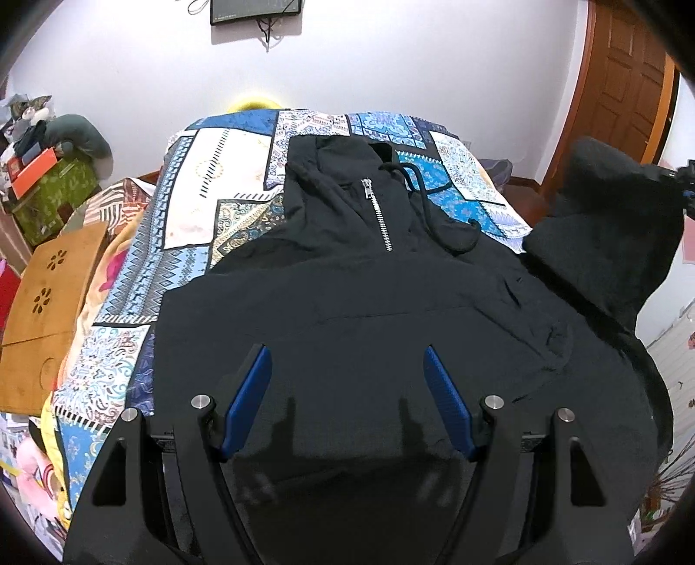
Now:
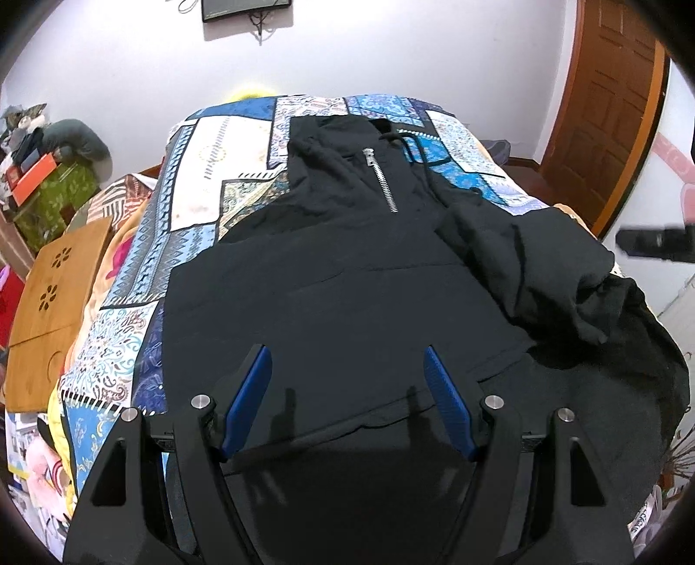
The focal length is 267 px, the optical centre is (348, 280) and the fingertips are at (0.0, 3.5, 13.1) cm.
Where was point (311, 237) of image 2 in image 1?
[302, 274]
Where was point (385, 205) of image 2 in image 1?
[381, 243]
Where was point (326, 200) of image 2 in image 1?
[320, 234]
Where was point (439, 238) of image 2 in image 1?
[434, 281]
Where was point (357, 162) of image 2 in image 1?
[354, 193]
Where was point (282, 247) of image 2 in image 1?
[273, 282]
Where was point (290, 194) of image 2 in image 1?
[283, 227]
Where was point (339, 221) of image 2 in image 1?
[331, 260]
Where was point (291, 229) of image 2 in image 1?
[282, 265]
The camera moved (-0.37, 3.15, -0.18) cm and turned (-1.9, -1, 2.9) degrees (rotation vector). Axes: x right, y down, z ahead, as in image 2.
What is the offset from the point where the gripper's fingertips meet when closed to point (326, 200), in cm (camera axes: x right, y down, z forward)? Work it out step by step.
Match in image 1: (320, 234)
Lens distortion: too large to triangulate
Depth by eye ≈ 29.1 cm
Right of the camera ≈ -2.4 cm
Down from the camera ≈ -9.0 cm
Offset = (right, down, depth) - fingertips = (-2.4, -9.0, 29.1) - (0.0, 3.5, 13.1) = (-2.4, -12.5, 16.0) cm
Would closing now pinch that exact spot? no
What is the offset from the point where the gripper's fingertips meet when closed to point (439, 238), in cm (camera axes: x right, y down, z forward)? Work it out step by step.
Match in image 1: (434, 281)
Lens distortion: small
With the camera's turn undone = (434, 281) rotated by (1.9, 1, -2.9) degrees = (439, 268)
Disparity in y = 268 - 238 = 30 px
Pixels from centre = 268 - 280 = -12 px
Depth = (focal length × move down - pixels from centre × move ahead) / disparity = (267 × 3.15 - (-12) × (-0.18)) / 30 = (841.05 - 2.16) / 30 = 838.89 / 30 = 28.0 cm
Right of the camera ≈ 10.1 cm
Down from the camera ≈ -4.6 cm
Offset = (right, down, depth) - fingertips = (10.1, -4.6, 28.0) - (0.0, 3.5, 13.1) = (10.1, -8.1, 14.9) cm
Would closing now pinch that exact spot? no
